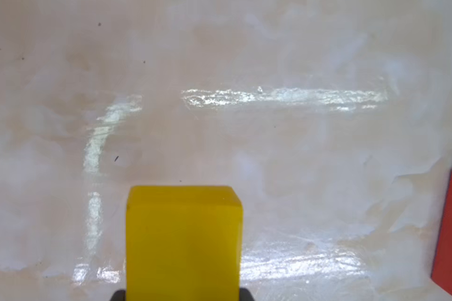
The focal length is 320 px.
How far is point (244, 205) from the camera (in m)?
0.163
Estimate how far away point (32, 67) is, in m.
0.150
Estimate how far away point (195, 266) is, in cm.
8.2
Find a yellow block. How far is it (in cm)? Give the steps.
Position in the image: (182, 240)
Opposite edges: (125, 298), (238, 300)
Span in pixels = √((238 − 125)² + (300 − 298)²) = 113 px
Real span ≈ 2.9 cm
Depth = focal length × real span / span in pixels = 320 × 2.9 / 113 = 8.2 cm
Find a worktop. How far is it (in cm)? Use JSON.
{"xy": [282, 95], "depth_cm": 15.8}
